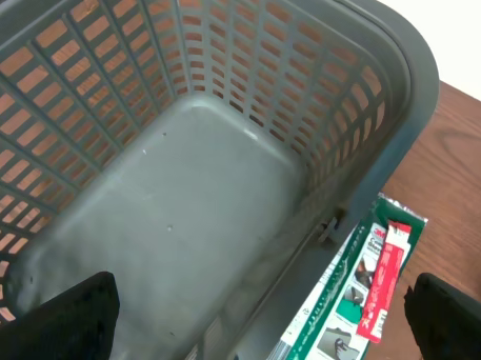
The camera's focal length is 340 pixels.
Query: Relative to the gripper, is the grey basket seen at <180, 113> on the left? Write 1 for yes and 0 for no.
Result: 1
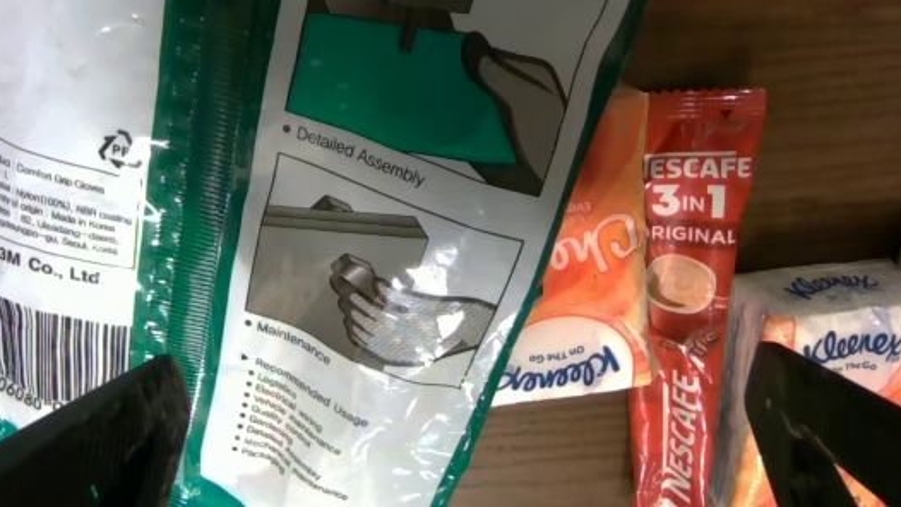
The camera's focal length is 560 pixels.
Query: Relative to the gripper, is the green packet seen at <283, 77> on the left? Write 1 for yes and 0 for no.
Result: 1
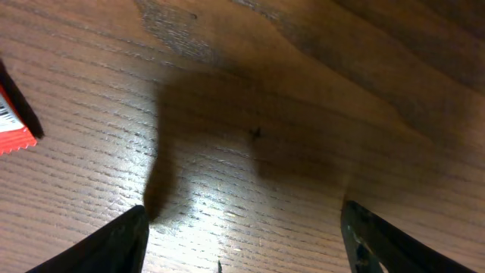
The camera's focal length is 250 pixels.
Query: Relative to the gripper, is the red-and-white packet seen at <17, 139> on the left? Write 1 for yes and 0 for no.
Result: 1
